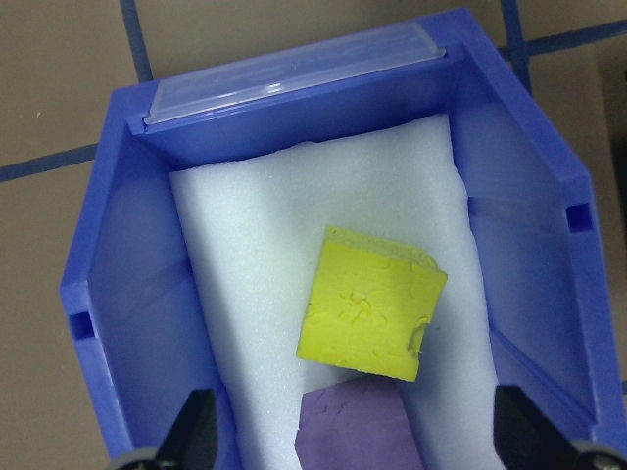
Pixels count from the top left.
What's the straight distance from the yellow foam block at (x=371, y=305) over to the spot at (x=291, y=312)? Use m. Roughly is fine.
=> 0.08
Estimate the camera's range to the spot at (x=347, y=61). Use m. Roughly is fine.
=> 0.24
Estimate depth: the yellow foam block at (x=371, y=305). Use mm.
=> 222
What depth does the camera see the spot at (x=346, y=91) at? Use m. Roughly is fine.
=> 0.24
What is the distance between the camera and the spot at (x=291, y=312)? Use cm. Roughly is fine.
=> 29
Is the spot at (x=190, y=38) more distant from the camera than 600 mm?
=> no
